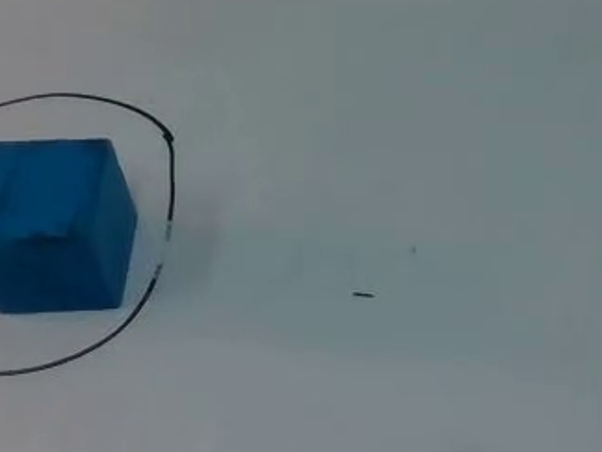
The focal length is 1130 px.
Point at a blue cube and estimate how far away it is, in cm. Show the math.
Pixel: (47, 239)
Endpoints: (44, 142), (52, 311)
Apparent span = sqrt((52 - 44)^2 + (311 - 142)^2) = 169 px
Real span ≈ 6.7 cm
Depth = focal length * real span / apparent span = 1130 * 6.7 / 169 = 44.8 cm
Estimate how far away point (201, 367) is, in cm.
44.3
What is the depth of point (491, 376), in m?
0.437
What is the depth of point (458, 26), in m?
0.570
